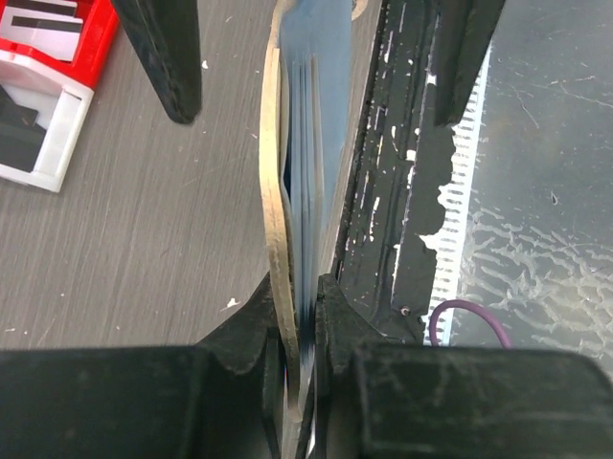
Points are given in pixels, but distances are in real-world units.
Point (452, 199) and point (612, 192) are 18.2 cm apart.
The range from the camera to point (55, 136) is 43.1 cm.
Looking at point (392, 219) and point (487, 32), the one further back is point (392, 219).
